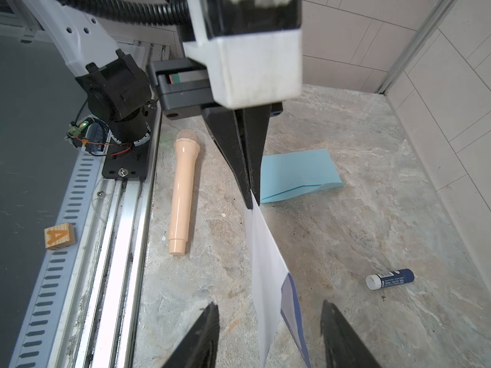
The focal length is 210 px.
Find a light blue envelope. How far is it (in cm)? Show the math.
Position in the image: (295, 174)
Opposite edges: (297, 151), (302, 194)
Size in pixels = √((302 - 297)² + (194 - 151)²) = 43 px
True size ≈ 11.0 cm
Depth = focal length × true size / size in pixels = 210 × 11.0 / 43 = 53.7 cm
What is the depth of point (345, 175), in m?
0.529
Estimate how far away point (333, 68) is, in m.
0.701
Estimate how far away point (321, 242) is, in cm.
43.1
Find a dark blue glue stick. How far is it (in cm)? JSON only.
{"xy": [388, 279], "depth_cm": 40.1}
